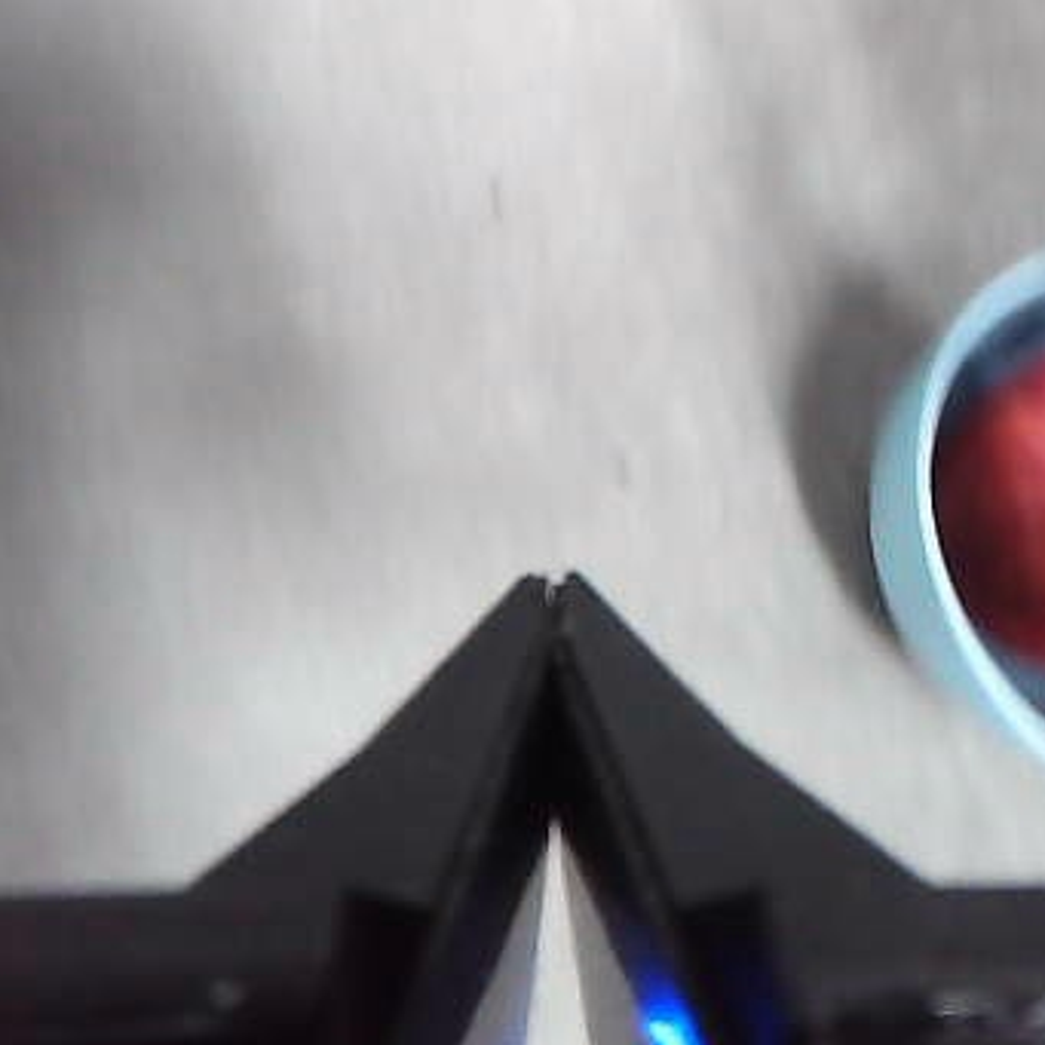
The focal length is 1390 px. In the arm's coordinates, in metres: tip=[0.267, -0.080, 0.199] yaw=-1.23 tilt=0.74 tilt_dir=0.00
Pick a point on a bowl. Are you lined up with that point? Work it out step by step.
Bowl: at (917, 525)
Going straight down, the gripper lands at: (298, 762)
Offset right in the image ≈ 0.123 m
Offset up in the image ≈ 0.047 m
Image right, in the arm's axes = (cos(yaw), sin(yaw)) = (cos(-1.23), sin(-1.23)) = (0.334, -0.942)
Image up, in the arm's axes = (-sin(yaw), cos(yaw)) = (0.942, 0.334)
Move = offset right × image right + offset up × image up = 0.123 × (0.334, -0.942) + 0.047 × (0.942, 0.334) = (0.085, -0.100) m
New position = tip + move = (0.267, -0.080) + (0.085, -0.100) = (0.352, -0.180) m
Length of the move = √(0.085² + (-0.100)²) = 0.131 m
Lined up (within 0.02 m)? 0.131 ≥ 0.02, so no
